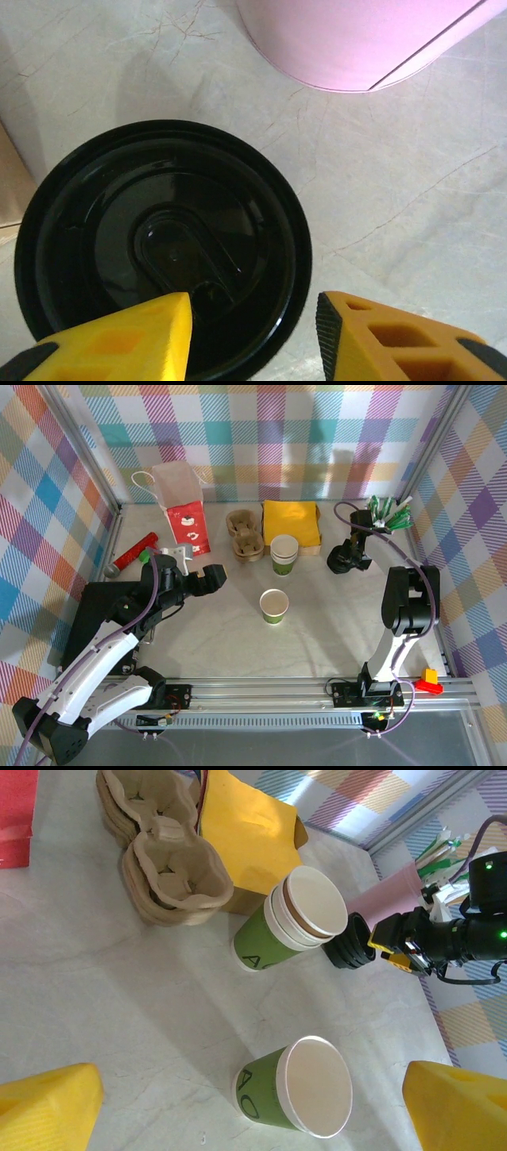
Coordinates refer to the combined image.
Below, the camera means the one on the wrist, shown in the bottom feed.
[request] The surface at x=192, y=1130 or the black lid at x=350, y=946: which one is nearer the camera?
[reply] The surface at x=192, y=1130.
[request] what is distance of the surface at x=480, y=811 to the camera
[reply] Around 68.7 centimeters.
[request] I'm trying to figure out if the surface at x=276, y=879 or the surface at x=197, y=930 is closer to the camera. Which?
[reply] The surface at x=197, y=930.
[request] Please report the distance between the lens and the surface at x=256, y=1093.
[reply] Around 30.6 centimeters.
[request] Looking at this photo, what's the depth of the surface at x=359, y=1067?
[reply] Around 48.8 centimeters.
